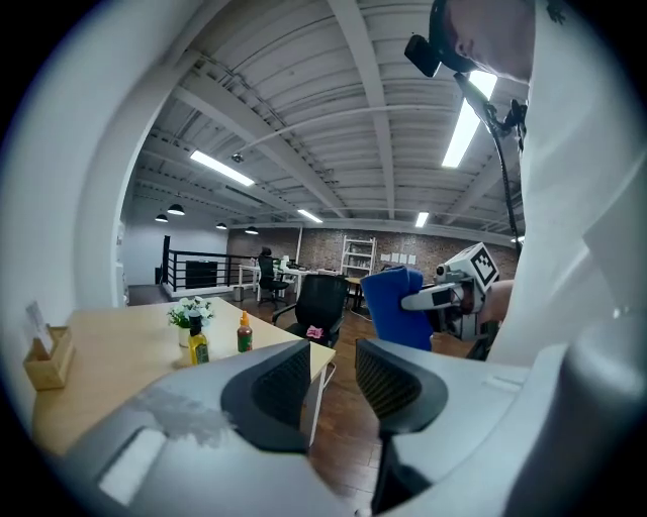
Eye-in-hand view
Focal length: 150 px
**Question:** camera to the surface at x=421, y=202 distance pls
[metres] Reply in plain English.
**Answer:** The camera sees the surface at x=421, y=202 at a depth of 3.638 metres.

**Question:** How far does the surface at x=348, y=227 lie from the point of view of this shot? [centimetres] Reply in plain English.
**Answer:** The z-distance from the camera to the surface at x=348, y=227 is 534.0 centimetres.

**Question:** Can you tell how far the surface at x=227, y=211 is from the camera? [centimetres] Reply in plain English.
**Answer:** Relative to the camera, the surface at x=227, y=211 sits at a depth of 533.7 centimetres.

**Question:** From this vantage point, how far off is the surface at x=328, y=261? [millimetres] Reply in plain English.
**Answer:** The estimated depth of the surface at x=328, y=261 from the camera is 5635 millimetres.

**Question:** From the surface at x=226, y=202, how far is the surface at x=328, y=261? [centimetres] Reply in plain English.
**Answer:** The direct distance between the surface at x=226, y=202 and the surface at x=328, y=261 works out to 431.0 centimetres.

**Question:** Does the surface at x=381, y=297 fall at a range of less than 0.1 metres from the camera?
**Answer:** No.

